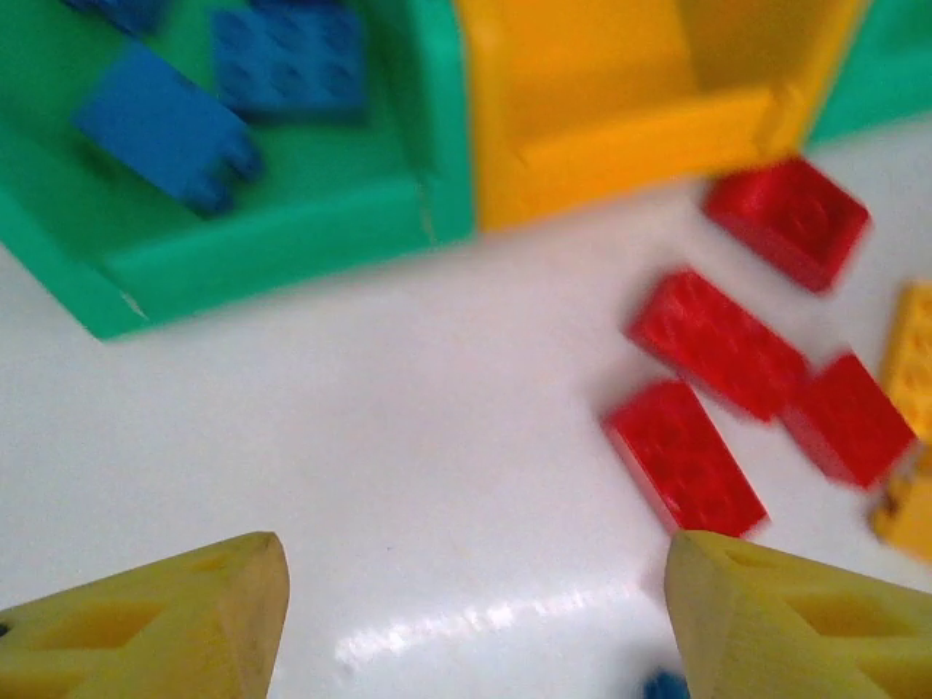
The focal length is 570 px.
1. To push the green bin near x=293, y=219 off the farther of the photo's left and right edges, which side of it do I poke, left or right?
left
2. To blur out the part of the green bin near x=293, y=219 for privacy, which half of the image should I blur, right or left?
left
